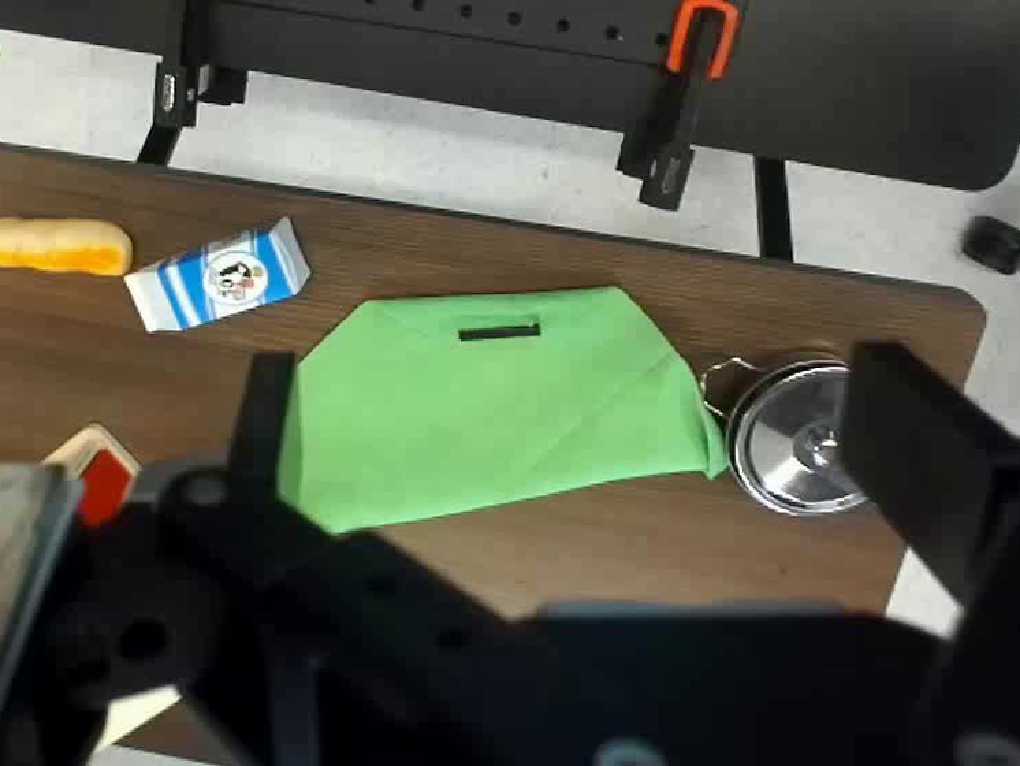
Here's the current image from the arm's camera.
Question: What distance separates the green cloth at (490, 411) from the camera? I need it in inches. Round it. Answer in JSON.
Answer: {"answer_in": 25}

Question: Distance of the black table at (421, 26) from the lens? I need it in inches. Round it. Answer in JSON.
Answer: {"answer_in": 21}

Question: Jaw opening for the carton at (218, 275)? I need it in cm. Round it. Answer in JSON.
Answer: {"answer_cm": 5}

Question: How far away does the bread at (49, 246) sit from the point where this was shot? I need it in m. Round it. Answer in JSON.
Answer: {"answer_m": 0.62}

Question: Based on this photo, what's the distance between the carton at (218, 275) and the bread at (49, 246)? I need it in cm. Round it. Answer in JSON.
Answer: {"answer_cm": 11}

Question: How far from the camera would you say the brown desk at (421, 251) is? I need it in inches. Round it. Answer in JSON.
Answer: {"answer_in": 24}

